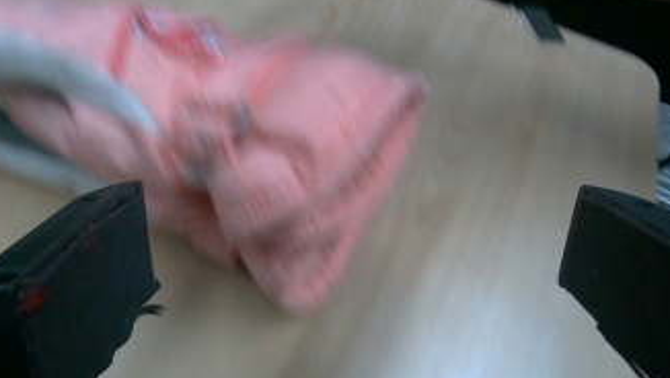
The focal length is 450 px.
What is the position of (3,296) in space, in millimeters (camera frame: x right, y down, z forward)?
(-40, 13, 52)

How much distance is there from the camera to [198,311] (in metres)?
0.197

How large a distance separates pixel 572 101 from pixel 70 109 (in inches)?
12.67

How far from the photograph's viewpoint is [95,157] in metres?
0.173

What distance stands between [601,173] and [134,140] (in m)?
0.276

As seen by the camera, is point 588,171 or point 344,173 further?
point 588,171

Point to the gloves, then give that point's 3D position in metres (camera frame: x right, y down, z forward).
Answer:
(290, 165), at (-0.015, -0.008, 0.152)

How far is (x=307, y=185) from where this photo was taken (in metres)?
0.152

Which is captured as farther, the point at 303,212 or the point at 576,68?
the point at 576,68

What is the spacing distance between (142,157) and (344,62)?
8.7 cm

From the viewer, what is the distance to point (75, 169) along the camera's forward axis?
19.6cm

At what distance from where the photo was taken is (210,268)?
209 mm

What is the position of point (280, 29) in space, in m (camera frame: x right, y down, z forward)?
(-0.040, -0.117, 0.323)

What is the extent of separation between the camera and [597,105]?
0.332m

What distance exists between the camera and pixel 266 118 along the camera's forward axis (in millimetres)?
157

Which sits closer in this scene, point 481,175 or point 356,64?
point 356,64

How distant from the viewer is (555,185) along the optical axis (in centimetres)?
27.8

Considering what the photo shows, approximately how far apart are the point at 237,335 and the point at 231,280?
0.027m
